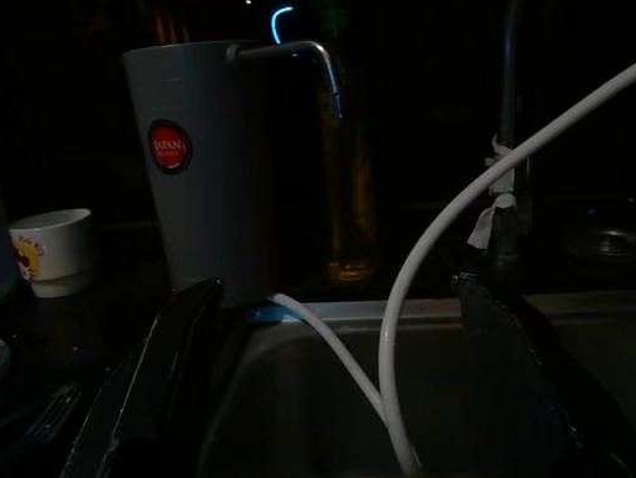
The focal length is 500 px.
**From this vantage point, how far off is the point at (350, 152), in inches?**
19.7in

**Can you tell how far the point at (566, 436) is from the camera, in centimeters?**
6.9cm

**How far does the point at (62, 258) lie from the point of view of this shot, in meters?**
0.532m

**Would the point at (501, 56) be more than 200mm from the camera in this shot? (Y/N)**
Y

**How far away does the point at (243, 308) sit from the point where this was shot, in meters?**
0.506m

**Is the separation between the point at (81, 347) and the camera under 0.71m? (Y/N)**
Y

